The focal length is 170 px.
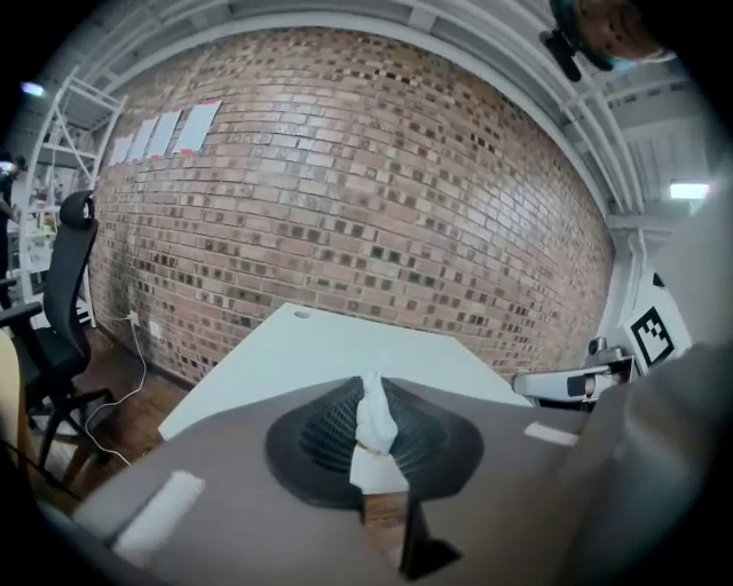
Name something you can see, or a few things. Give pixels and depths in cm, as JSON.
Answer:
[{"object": "crumpled white tissue", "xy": [375, 421], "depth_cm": 8.9}]

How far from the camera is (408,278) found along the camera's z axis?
2.375ft

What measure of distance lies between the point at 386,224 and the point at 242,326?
769mm

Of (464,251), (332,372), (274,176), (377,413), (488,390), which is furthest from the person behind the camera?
(464,251)

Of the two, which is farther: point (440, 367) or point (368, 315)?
point (368, 315)

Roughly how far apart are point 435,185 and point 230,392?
925 millimetres

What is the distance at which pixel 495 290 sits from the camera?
0.803m

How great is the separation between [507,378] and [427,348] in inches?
39.28

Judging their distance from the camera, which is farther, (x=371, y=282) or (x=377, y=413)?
(x=371, y=282)

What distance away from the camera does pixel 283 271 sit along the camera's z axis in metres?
0.650

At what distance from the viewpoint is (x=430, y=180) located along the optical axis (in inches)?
25.27

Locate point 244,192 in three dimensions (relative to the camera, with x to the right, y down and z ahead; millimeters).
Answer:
(-495, -406, 557)

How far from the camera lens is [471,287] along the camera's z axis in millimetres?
778

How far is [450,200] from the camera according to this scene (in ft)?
2.206

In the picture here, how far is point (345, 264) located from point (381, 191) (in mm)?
332

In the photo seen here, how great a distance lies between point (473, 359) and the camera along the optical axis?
59.8cm

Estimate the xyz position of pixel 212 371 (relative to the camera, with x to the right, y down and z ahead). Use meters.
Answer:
(-0.279, 0.143, 0.234)

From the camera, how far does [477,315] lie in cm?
81.7
